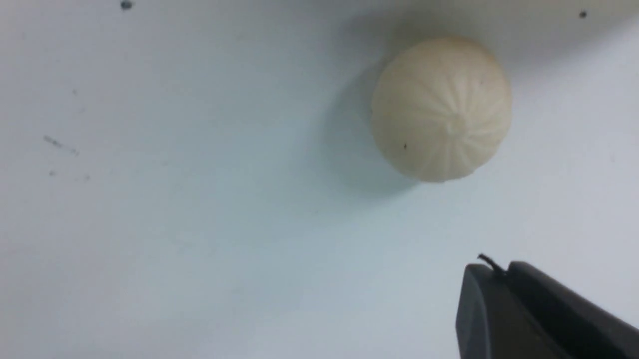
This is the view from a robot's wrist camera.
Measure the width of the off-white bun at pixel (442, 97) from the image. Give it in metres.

0.048 metres

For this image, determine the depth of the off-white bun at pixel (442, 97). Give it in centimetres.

15.3 centimetres

